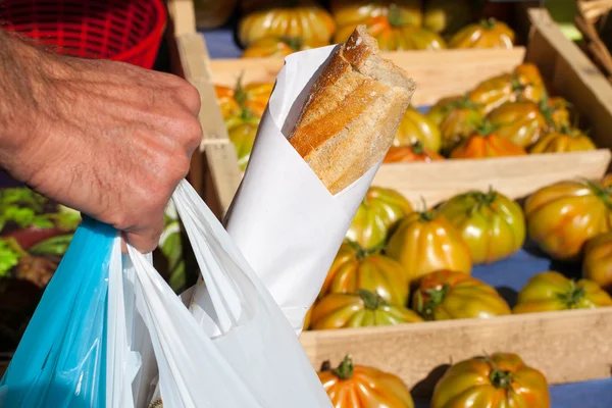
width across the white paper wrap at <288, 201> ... 11.1 cm
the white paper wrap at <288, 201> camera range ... 109.5 cm
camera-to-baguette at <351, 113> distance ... 113.2 cm
